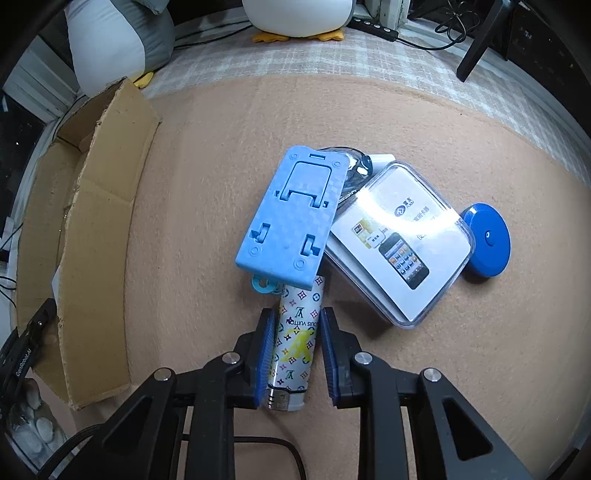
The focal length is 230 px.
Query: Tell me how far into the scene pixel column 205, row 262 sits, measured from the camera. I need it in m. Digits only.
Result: 0.138
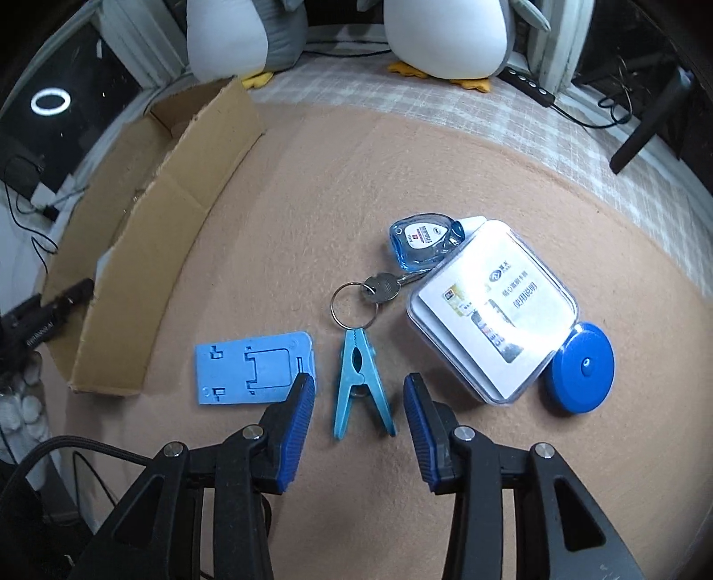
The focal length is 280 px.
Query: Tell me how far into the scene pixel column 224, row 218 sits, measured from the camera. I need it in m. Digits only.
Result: 0.180
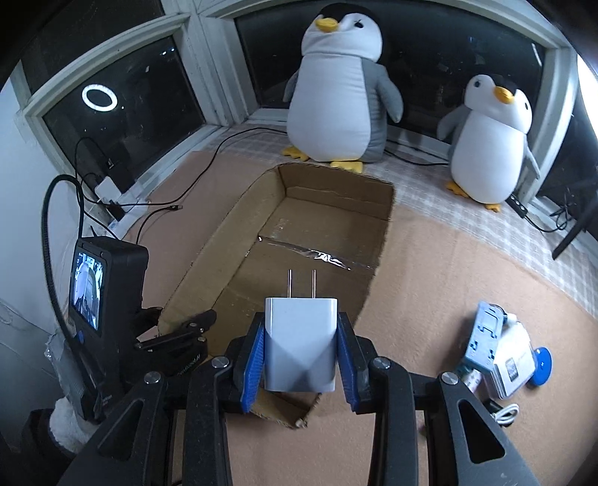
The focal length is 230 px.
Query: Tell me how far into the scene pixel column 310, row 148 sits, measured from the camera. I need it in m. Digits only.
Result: 0.355
